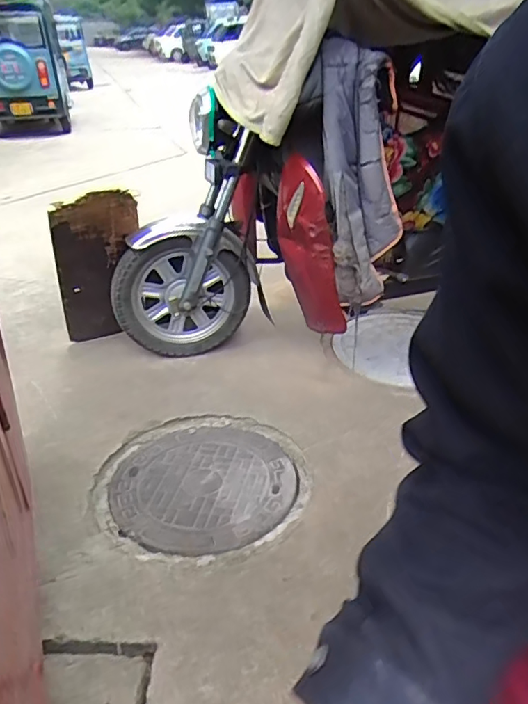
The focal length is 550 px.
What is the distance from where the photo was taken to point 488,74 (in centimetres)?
22.8

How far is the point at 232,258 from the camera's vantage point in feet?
8.032

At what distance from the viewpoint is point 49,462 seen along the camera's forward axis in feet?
6.199

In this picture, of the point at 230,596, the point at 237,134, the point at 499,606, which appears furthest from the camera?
the point at 237,134

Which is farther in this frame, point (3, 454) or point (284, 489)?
point (284, 489)

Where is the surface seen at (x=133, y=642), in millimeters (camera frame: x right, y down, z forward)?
(-310, 691, 1304)

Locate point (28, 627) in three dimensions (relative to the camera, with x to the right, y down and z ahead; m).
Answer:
(-0.626, 0.732, 1.457)

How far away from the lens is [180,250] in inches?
93.08

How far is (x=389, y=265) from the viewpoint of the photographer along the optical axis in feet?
8.380

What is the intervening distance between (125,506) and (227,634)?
0.583 meters

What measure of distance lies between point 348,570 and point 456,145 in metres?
1.355

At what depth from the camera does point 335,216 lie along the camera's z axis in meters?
1.930

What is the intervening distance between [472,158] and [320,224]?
178.1cm

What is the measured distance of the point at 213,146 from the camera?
2289mm

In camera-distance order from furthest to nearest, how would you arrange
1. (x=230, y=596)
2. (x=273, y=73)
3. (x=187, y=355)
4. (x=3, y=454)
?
(x=187, y=355) > (x=273, y=73) > (x=230, y=596) > (x=3, y=454)

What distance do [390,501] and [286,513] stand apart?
32.8 centimetres

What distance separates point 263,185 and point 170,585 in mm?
1754

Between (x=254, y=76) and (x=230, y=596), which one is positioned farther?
(x=254, y=76)

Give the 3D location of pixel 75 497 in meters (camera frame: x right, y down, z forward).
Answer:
(-0.612, 0.471, 1.776)

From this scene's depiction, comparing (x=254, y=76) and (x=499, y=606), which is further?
(x=254, y=76)

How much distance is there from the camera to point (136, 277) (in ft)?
7.904

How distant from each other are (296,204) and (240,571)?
4.194ft

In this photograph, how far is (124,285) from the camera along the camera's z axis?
2.419 m
